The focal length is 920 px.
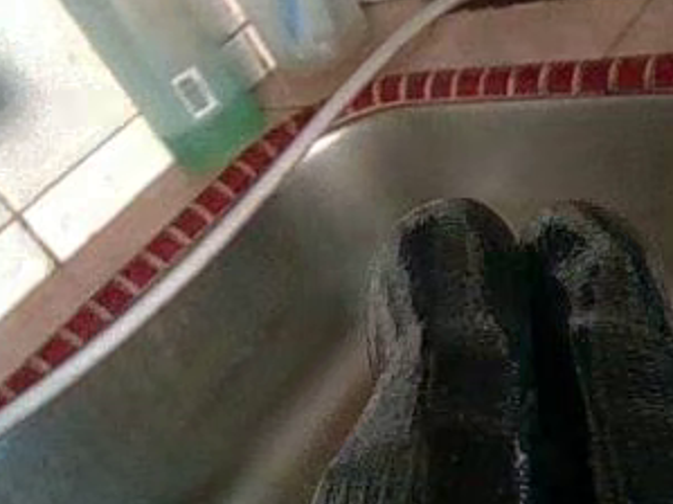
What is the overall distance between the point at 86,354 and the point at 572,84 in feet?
0.890

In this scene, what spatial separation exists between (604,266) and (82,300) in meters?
0.447

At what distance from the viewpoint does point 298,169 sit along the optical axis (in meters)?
0.525

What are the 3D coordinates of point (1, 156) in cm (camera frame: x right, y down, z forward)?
(-18.2, -5.3, 52.0)

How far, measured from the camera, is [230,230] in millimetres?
494

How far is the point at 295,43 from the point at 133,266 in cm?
17.7

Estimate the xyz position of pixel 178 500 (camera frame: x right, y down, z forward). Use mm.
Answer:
(-81, 130, 488)

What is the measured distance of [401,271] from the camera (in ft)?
0.300

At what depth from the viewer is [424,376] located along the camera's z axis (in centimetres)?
7.0

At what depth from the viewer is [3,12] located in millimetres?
516

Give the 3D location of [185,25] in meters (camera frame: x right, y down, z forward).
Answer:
(-0.084, -0.129, 0.522)

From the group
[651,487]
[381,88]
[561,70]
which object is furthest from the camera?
[381,88]

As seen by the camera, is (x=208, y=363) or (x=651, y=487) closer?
(x=651, y=487)

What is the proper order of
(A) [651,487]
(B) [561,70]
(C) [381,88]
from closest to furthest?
(A) [651,487] < (B) [561,70] < (C) [381,88]

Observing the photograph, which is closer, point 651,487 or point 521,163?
point 651,487

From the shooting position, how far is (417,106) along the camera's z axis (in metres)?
0.507

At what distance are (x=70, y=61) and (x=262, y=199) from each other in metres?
0.145

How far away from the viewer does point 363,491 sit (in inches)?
2.52

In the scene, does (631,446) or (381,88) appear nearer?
(631,446)

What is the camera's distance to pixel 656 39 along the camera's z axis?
1.385 ft

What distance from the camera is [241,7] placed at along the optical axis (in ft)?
1.899

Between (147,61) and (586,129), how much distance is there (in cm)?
24.4
